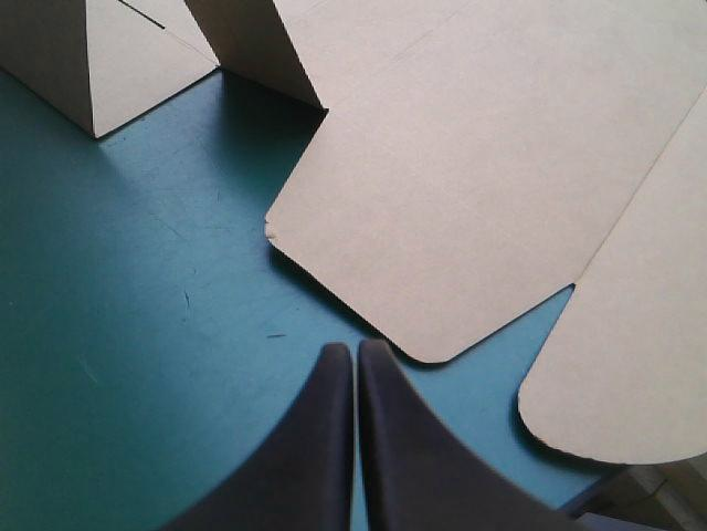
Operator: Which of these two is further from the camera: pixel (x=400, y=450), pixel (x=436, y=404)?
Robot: pixel (x=436, y=404)
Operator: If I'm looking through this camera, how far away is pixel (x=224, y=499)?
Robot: 6.5 centimeters
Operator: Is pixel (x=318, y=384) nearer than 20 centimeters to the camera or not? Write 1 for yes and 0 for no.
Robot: 1
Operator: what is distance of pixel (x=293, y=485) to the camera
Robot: 6.8 centimeters
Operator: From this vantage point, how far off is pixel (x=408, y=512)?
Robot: 6.0 centimeters
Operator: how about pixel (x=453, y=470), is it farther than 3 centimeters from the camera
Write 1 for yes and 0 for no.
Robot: 1
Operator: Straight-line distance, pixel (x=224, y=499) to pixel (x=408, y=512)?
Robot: 2.2 centimeters
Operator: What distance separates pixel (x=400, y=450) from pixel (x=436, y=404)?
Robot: 16.9 centimeters
